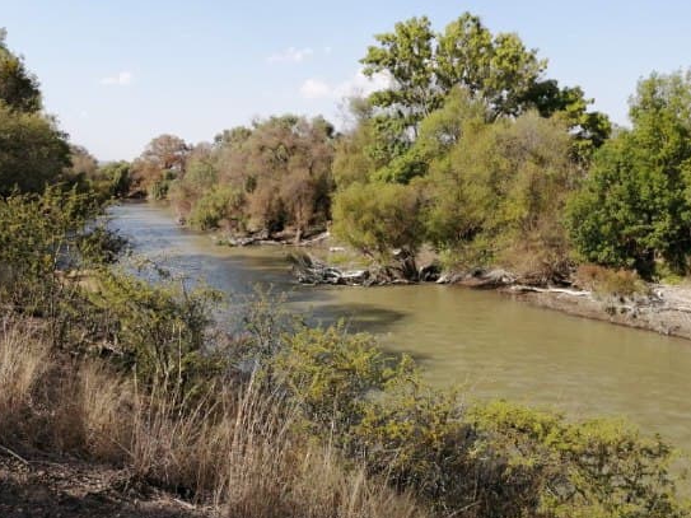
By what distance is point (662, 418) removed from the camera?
12303mm

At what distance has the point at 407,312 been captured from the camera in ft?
70.2

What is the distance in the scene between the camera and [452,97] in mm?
36223

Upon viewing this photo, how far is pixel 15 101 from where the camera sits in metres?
34.1

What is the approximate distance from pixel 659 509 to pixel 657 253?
1994 cm

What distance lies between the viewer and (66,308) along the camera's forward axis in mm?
8322

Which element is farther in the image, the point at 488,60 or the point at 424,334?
the point at 488,60

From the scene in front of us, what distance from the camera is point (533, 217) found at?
2628 cm

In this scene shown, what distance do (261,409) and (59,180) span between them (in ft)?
81.8

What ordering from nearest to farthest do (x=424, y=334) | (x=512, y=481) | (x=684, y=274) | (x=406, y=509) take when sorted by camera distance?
1. (x=406, y=509)
2. (x=512, y=481)
3. (x=424, y=334)
4. (x=684, y=274)

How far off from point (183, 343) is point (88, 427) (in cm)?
195

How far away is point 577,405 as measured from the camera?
492 inches

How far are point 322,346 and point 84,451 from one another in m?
2.29

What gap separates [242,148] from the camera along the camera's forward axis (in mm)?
47198

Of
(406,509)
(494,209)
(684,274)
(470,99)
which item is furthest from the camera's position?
(470,99)

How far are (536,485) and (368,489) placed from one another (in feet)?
6.41

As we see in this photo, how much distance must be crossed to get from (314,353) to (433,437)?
1.34 meters

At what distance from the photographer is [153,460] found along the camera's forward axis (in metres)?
4.66

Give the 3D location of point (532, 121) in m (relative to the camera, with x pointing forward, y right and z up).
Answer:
(28.27, 7.96, 5.88)

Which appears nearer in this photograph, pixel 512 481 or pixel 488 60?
pixel 512 481

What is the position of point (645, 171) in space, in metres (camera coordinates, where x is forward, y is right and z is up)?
(22.56, 10.10, 2.95)

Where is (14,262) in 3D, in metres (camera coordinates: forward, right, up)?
(10.48, -5.67, -0.06)

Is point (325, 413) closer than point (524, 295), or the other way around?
point (325, 413)
